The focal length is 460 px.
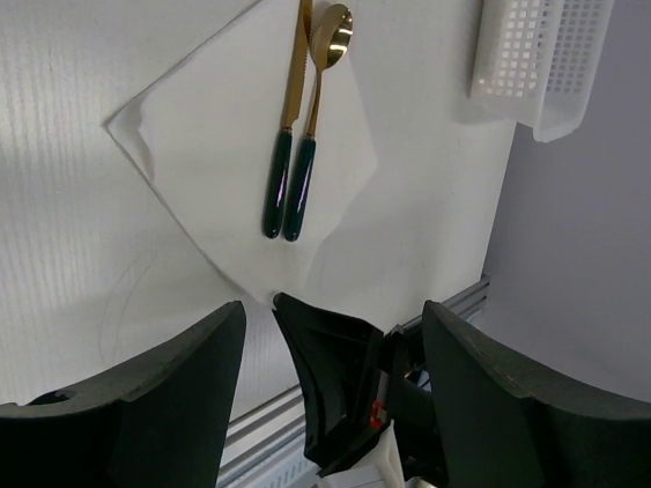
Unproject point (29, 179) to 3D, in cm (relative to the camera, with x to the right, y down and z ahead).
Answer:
(-14.5, -3.1, 22.4)

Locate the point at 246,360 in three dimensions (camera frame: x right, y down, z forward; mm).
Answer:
(-68, 100, 391)

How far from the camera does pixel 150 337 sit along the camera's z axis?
0.305m

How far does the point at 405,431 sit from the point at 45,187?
0.260m

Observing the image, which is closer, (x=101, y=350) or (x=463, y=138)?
(x=101, y=350)

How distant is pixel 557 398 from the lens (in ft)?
0.228

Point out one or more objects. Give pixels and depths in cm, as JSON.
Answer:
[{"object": "green-handled gold knife", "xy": [278, 186], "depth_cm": 35.2}, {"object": "white paper napkin", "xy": [207, 134], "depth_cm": 29.6}, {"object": "green-handled gold spoon", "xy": [334, 32], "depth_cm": 33.8}]

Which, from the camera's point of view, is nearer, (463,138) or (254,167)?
(254,167)

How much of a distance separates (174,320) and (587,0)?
0.707 meters

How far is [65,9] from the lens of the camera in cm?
21.7

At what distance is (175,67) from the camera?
0.267 m

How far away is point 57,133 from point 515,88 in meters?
0.500

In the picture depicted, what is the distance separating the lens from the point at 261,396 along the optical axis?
16.66 inches

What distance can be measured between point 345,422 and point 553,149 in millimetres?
701

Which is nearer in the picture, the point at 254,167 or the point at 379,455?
the point at 379,455

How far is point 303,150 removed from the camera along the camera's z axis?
0.365 m

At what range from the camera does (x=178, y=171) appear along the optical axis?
28.7 centimetres

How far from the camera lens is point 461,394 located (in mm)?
100
